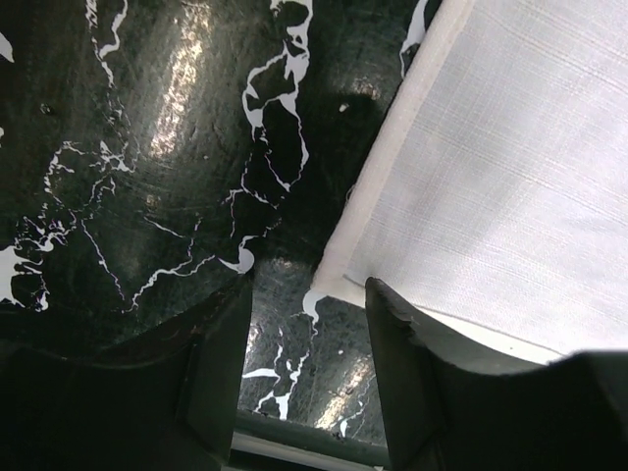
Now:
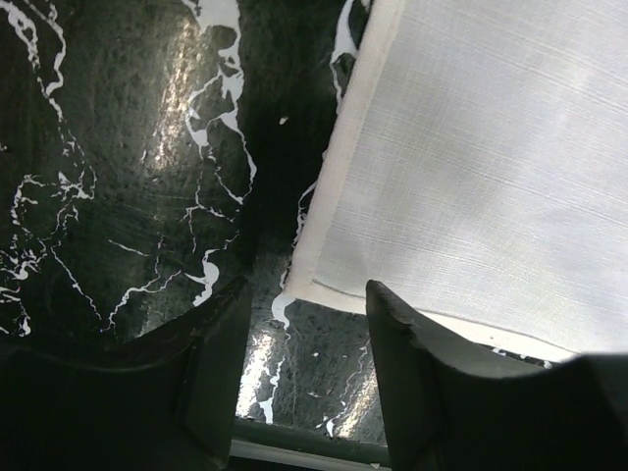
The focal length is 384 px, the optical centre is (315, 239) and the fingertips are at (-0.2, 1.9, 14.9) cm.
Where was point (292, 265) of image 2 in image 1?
[324, 256]
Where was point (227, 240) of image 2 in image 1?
[267, 228]
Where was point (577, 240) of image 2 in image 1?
[608, 251]
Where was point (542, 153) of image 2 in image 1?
[589, 161]
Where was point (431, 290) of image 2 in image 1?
[457, 295]
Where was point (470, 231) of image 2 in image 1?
[504, 237]
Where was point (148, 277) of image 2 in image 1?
[180, 259]
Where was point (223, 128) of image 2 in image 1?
[280, 109]
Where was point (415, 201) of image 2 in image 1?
[455, 202]
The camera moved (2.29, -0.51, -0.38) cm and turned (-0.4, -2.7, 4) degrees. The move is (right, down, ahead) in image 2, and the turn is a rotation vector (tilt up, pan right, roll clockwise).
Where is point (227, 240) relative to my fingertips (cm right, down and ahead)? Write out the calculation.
Match in image 1: (267, 228)
Lens distortion: small
Corrected for the turn = (267, 228) rotated by (0.4, 2.7, -4) degrees = (285, 228)
Shift in x = 285 − 227 = 58 px
Pixels from centre = 285 − 315 = -30 px
Depth = (focal length × move right − pixels from centre × move ahead) ÷ shift = (384 × 2.29 − (-30) × (-0.38)) ÷ 58 = (879.36 − 11.4) ÷ 58 = 867.96 ÷ 58 = 15.0 cm
Right of the camera = (x − centre x) × depth ÷ focal length = (227 − 315) × 15.0 ÷ 384 = -3.4 cm
Down from the camera = (y − centre y) × depth ÷ focal length = (240 − 239) × 15.0 ÷ 384 = 0.0 cm
Offset = (right, down, depth) − fingertips = (-3.4, 0.0, 15.0) − (-0.2, 1.9, 14.9) = (-3.2, -1.9, 0.1) cm
Would closing now pinch that exact spot? maybe
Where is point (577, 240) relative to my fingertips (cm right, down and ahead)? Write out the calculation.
Match in image 1: (608, 251)
Lens distortion: small
Corrected for the turn = (608, 251) rotated by (0.4, 2.7, -4) degrees = (638, 227)
Shift in x = 638 − 577 = 61 px
Pixels from centre = 638 − 315 = 323 px
Depth = (focal length × move right − pixels from centre × move ahead) ÷ shift = (384 × 2.29 − 323 × (-0.38)) ÷ 61 = (879.36 − (-122.74)) ÷ 61 = 1002.1 ÷ 61 = 16.4 cm
Right of the camera ≈ 11.4 cm
Down from the camera ≈ 0.1 cm
Offset = (right, down, depth) − fingertips = (11.4, 0.1, 16.4) − (-0.2, 1.9, 14.9) = (11.6, -1.8, 1.5) cm
Would closing now pinch that exact spot? no
